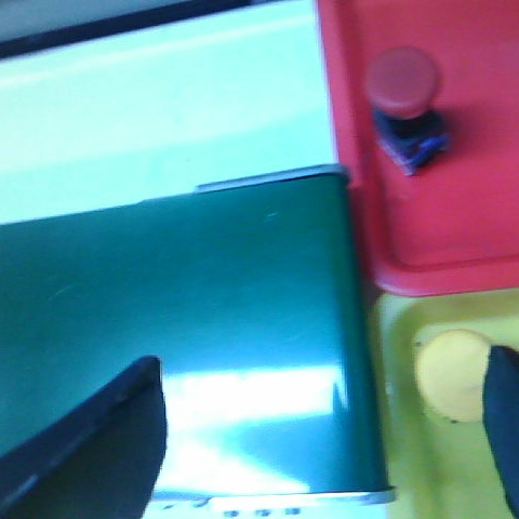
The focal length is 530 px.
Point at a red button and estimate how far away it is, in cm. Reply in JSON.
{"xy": [402, 78], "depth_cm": 26.6}
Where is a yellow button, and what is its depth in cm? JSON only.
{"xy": [452, 361], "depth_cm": 22.6}
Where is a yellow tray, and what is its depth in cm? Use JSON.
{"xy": [443, 473], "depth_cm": 28.4}
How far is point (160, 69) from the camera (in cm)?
39.7
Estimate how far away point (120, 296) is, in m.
0.274
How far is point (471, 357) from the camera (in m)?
0.225
